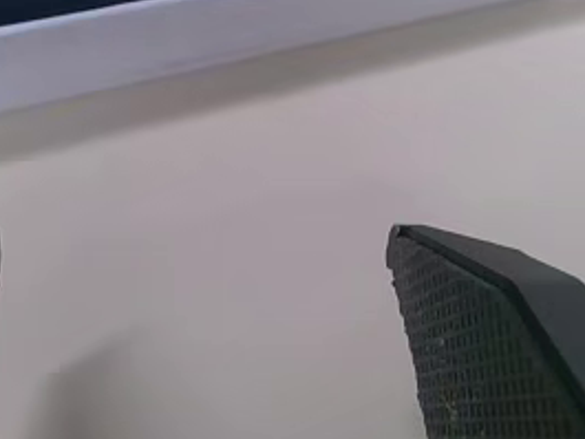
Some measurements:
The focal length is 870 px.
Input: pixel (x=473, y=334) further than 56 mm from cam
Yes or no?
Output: Yes.
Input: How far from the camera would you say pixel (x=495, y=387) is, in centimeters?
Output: Roughly 8.0 cm.
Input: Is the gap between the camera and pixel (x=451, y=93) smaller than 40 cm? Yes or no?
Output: Yes.
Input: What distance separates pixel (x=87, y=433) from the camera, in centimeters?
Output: Roughly 12.1 cm.
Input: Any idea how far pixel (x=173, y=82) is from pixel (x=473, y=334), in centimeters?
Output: Roughly 9.9 cm.
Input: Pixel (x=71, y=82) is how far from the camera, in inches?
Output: Roughly 5.9 in.
